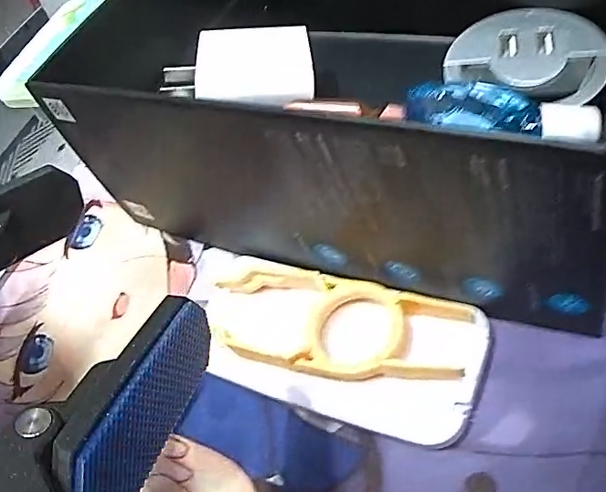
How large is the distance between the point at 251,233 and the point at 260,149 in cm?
4.8

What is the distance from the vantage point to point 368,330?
0.478ft

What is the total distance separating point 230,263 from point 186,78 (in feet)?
0.26

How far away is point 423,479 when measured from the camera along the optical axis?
0.13m

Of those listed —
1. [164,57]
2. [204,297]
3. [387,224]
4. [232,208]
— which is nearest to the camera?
[387,224]

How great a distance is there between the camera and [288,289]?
16.4cm

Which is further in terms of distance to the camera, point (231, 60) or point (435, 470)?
point (231, 60)

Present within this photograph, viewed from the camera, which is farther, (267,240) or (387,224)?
(267,240)

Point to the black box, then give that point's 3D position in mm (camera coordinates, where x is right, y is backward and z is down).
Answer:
(415,192), at (22, -109, -11)

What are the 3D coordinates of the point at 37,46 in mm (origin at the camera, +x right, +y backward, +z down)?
(-158, -281, -103)

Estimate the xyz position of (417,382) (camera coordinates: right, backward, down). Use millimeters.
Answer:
(27, -137, 35)

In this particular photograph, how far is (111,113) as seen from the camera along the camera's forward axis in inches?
5.80

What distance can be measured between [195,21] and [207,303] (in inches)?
4.53

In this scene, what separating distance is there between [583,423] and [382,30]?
0.578ft

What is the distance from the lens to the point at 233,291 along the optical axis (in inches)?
6.78

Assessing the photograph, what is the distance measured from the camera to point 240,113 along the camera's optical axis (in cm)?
11.6

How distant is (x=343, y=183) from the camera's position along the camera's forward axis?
119mm

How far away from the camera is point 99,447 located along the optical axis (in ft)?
0.26
